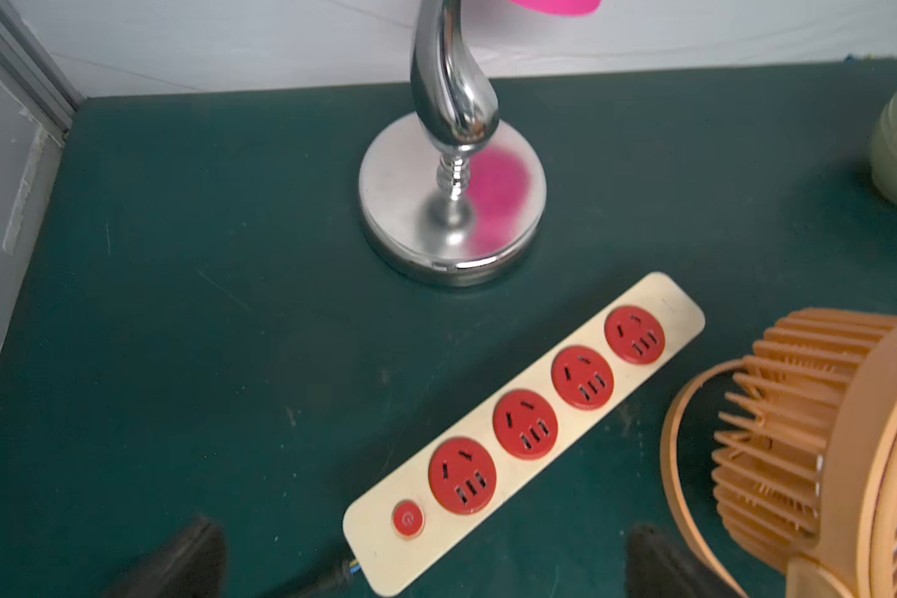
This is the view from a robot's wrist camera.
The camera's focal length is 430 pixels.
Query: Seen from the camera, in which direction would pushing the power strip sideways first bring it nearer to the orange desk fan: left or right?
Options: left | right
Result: right
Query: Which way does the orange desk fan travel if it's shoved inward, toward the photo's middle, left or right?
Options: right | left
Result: left
